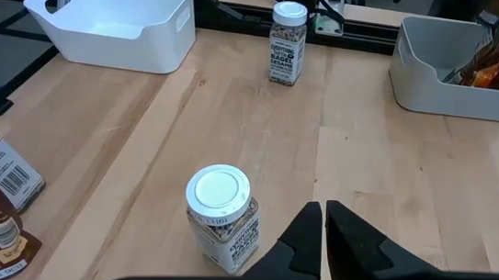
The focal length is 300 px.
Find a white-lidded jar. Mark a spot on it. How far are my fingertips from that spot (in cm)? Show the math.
Where the fingertips would meet: pixel (321, 214), depth ≈ 10.9 cm
White-lidded jar: pixel (223, 217), depth ≈ 19.7 cm
Ahead = object depth - fingertip depth = 19.7 - 10.9 = 8.8 cm
Right of the fingertips ≈ -5.6 cm
Down from the fingertips ≈ 1.7 cm
Total distance = sqrt(ahead^2 + right^2 + down^2) = sqrt(8.8^2 + (-5.6)^2 + 1.7^2) = 10.6 cm
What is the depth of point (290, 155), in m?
0.37
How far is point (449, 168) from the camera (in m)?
0.38
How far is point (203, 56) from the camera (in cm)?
48.7
